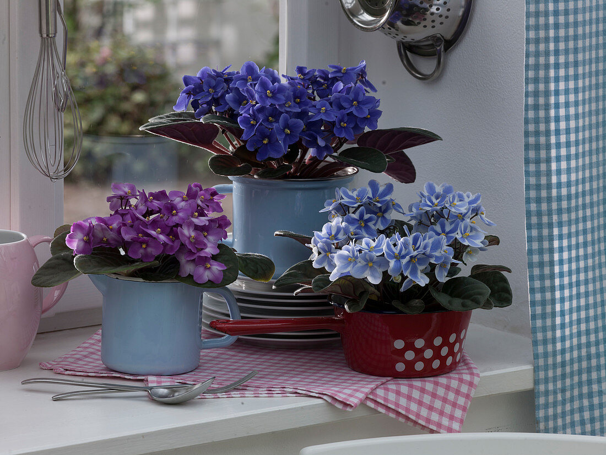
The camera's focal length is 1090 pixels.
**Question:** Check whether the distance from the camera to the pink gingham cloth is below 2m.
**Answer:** yes

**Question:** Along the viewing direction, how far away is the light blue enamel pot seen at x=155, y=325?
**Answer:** roughly 1.139m

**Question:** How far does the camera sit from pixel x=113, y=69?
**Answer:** roughly 1.348m

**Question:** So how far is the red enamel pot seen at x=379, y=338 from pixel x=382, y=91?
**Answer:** roughly 0.455m

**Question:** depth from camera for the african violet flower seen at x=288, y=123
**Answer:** roughly 1.165m

